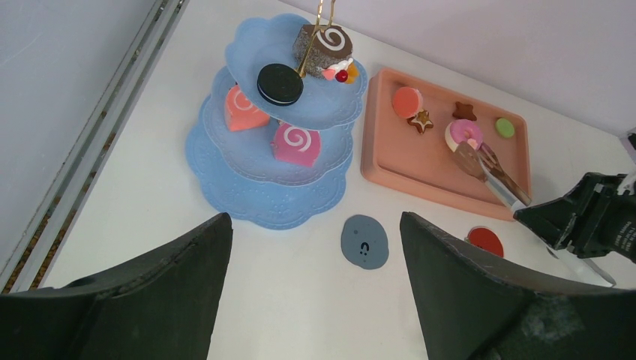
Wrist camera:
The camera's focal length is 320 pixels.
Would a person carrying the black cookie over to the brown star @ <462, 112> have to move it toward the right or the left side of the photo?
right
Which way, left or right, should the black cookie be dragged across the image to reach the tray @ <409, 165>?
right
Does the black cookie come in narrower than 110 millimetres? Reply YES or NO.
YES
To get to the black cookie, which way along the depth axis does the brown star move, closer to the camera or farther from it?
closer
